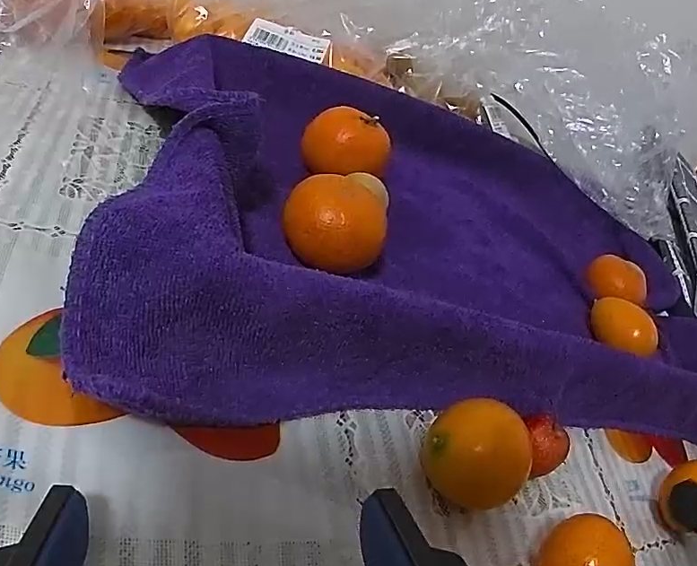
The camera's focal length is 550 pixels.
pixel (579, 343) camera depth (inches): 7.7
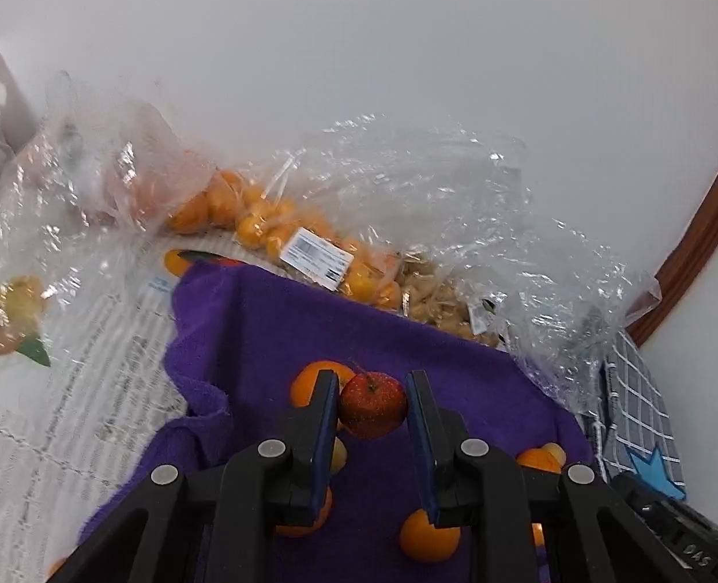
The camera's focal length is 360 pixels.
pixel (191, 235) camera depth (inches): 11.5
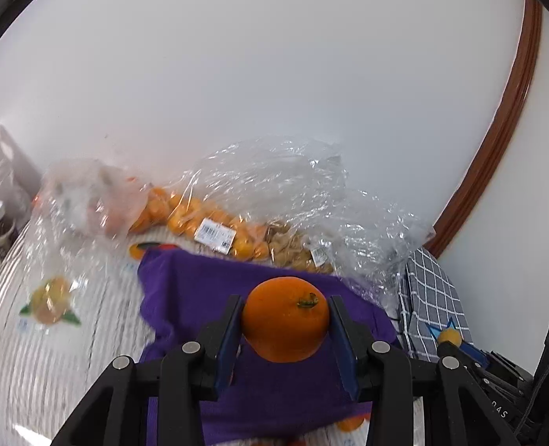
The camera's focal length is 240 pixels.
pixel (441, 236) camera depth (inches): 24.5
